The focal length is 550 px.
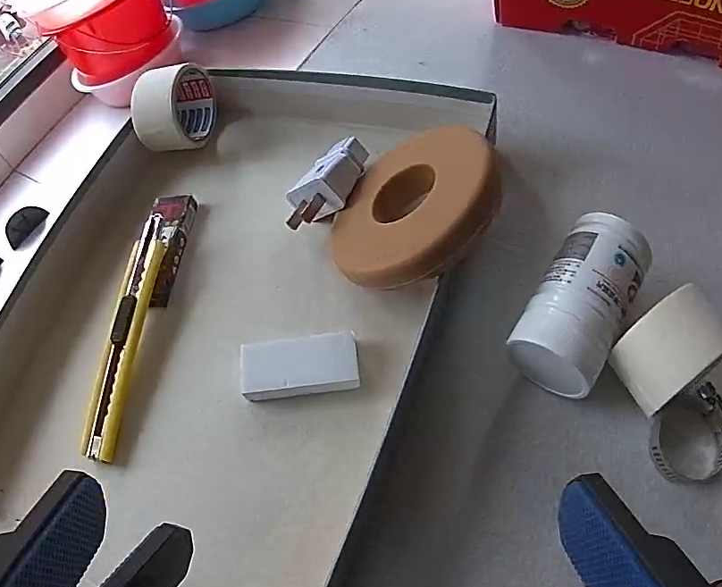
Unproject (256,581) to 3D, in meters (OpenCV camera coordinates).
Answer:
(-0.040, 0.113, 0.193)

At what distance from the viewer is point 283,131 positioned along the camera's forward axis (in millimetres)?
313

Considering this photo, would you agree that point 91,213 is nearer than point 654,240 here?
No

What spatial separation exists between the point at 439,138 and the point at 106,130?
127.4 centimetres

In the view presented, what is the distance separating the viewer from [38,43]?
1265mm

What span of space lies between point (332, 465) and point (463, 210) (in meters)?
0.111

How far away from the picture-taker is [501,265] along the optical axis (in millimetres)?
251

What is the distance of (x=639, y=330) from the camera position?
0.594 feet

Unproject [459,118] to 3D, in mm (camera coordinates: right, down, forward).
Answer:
(52, -92, 276)

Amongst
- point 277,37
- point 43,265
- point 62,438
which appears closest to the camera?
point 62,438

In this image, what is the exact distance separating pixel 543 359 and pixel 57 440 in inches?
8.85

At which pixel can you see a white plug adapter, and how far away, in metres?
(325,186), 0.247 metres

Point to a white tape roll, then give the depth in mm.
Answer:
[674,351], 172 mm

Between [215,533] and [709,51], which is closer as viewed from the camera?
[215,533]

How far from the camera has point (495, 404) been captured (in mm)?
219

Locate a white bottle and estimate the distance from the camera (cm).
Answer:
(584,302), 19.4 cm

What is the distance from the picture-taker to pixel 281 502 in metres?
0.208

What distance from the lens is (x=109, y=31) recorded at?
1.099m

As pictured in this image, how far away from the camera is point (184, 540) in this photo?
0.125 m

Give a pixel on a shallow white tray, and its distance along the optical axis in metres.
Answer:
(397,423), 0.202 metres

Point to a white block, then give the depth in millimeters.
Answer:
(298, 364), 226 millimeters

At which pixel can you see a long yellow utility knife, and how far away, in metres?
(133, 324), 0.243 metres
